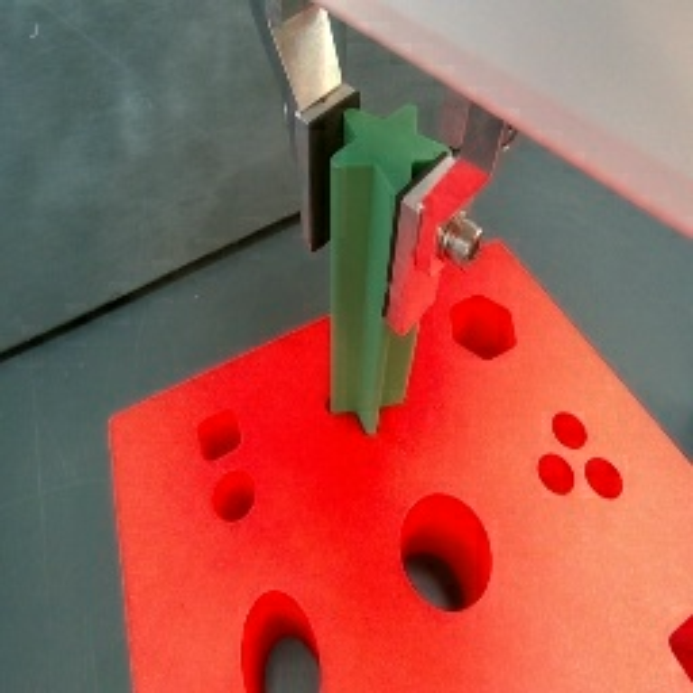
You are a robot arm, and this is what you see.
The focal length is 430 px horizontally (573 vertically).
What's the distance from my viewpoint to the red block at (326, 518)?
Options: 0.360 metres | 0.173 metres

0.173 metres

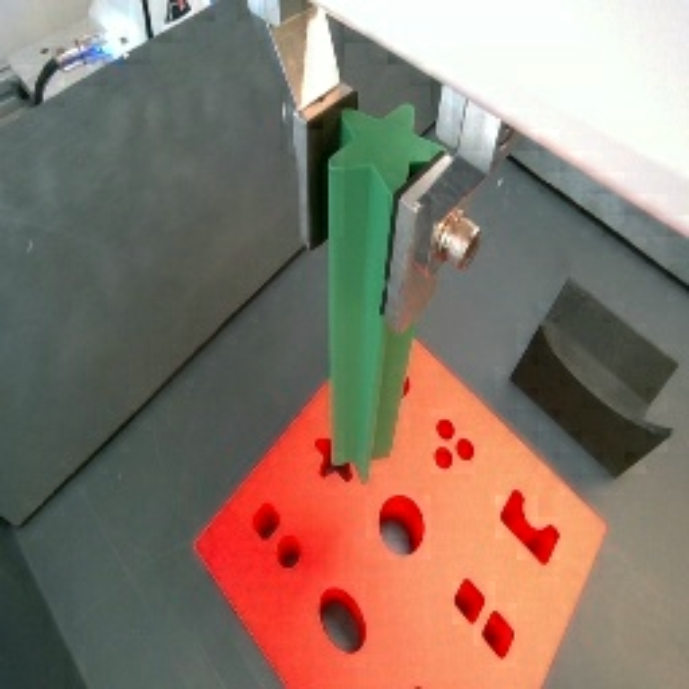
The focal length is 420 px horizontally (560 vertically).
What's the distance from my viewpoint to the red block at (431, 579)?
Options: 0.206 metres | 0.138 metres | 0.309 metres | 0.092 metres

0.309 metres

